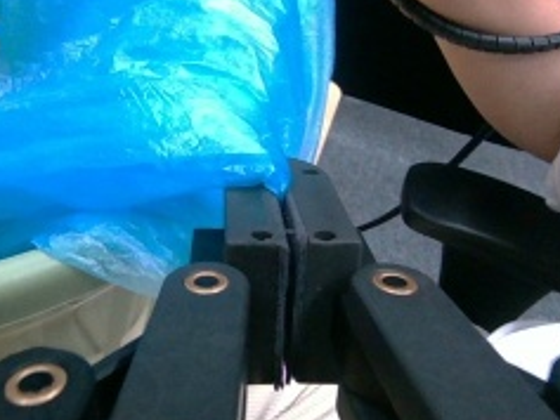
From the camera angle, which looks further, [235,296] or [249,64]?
[249,64]

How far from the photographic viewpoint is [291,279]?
8.3cm

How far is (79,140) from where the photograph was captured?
0.318 feet

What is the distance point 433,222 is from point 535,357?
0.140 meters

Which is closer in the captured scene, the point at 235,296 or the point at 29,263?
the point at 235,296

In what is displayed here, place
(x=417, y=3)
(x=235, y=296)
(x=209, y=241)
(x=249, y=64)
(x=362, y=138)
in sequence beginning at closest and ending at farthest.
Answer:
(x=235, y=296), (x=209, y=241), (x=249, y=64), (x=417, y=3), (x=362, y=138)

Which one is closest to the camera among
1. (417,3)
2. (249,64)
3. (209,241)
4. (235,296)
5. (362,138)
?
(235,296)

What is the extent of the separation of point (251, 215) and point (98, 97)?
0.138 ft

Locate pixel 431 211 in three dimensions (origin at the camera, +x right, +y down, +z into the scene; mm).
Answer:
(123, 0, 441)

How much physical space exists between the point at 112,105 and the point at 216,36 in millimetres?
30

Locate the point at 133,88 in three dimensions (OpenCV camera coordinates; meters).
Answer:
(-0.030, -0.025, 0.100)

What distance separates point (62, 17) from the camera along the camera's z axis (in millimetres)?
115

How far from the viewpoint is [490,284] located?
1.512ft

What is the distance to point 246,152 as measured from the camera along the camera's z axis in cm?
9.9

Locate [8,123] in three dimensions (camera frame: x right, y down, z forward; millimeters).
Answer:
(-57, -18, 101)

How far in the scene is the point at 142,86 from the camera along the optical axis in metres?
0.100

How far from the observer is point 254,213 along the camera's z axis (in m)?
0.089

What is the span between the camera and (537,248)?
0.427 m

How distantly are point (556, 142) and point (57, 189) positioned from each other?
39.5 cm

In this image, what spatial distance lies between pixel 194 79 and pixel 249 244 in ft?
0.143

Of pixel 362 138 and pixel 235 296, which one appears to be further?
pixel 362 138

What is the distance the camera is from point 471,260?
0.454 meters
